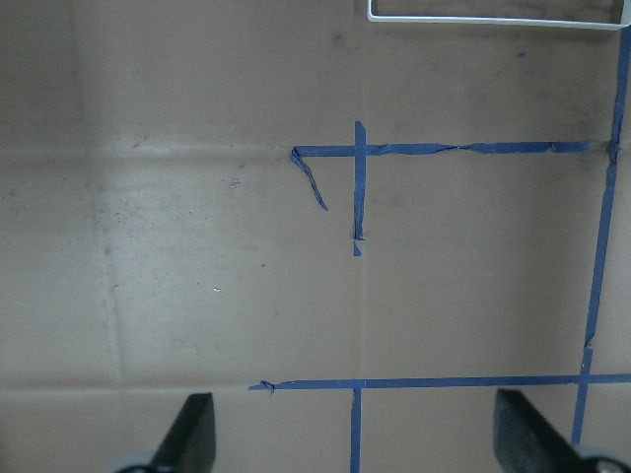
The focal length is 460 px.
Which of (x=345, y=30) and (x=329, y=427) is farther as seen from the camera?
(x=329, y=427)

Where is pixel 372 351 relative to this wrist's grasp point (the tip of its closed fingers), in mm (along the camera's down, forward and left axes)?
(61, 313, -45)

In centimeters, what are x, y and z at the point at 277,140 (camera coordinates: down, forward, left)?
(-8.9, 42.5, 3.7)

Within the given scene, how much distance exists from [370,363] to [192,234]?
0.223 metres

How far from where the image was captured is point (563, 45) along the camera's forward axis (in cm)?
41.0

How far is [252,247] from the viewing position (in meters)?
0.448

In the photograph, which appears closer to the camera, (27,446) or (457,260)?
(457,260)

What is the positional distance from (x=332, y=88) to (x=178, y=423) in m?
0.349

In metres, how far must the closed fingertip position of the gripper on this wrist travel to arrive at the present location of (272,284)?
0.301

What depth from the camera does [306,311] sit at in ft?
1.519

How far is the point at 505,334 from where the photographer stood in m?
0.471

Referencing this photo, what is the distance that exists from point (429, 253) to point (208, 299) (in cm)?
22.4

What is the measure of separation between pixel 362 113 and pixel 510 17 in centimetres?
15.3

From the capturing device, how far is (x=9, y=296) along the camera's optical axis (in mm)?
456

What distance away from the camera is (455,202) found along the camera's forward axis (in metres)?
0.440

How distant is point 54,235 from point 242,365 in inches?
8.82

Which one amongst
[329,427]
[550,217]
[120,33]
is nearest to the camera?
[120,33]

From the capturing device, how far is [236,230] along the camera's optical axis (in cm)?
44.4

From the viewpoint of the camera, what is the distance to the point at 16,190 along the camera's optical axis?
1.418 feet

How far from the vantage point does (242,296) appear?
459 millimetres

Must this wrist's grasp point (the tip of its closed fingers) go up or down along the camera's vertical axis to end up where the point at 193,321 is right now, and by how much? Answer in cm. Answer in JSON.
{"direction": "down", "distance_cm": 2.9}

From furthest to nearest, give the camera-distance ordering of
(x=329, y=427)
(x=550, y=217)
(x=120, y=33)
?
1. (x=329, y=427)
2. (x=550, y=217)
3. (x=120, y=33)

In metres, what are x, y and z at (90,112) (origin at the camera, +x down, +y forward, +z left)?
(-0.113, 0.417, 0.207)

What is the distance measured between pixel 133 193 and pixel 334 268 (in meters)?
0.205

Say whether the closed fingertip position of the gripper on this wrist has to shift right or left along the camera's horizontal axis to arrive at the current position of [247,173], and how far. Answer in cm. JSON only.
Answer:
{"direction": "left", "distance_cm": 7.7}

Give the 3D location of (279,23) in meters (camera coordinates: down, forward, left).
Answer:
(-0.188, 0.403, 0.033)
